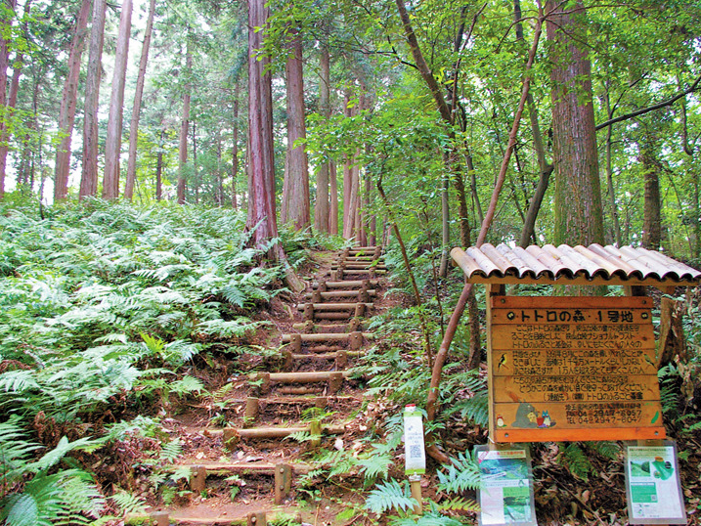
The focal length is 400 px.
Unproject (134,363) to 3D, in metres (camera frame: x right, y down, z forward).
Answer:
(-2.32, 1.08, 4.38)

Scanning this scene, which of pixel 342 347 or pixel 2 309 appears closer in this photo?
pixel 2 309

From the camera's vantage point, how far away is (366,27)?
16.2 feet

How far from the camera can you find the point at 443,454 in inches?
126

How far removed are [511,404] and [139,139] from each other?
25.7 meters

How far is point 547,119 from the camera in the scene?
8.54 metres

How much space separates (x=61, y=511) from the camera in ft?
8.70

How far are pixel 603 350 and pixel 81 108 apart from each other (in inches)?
1058

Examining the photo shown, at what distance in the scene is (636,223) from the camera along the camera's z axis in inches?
634

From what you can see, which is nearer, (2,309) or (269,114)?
(2,309)

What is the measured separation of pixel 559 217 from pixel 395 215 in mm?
2159

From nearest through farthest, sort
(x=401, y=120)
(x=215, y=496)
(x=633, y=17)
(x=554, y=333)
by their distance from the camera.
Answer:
1. (x=554, y=333)
2. (x=215, y=496)
3. (x=401, y=120)
4. (x=633, y=17)

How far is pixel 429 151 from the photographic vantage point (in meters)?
4.04

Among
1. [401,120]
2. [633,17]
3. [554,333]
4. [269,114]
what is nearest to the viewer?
[554,333]

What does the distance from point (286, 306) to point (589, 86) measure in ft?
18.0

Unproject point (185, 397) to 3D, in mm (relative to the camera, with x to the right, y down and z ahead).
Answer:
(-1808, 1476, 4457)

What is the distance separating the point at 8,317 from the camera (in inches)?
160

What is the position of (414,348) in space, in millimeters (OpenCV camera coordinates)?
(811, 1085, 5063)

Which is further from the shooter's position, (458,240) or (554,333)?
(458,240)

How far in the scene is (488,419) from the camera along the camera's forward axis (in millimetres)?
2912

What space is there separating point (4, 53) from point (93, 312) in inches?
531

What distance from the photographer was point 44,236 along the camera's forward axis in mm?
7517

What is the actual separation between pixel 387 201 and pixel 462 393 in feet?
6.81
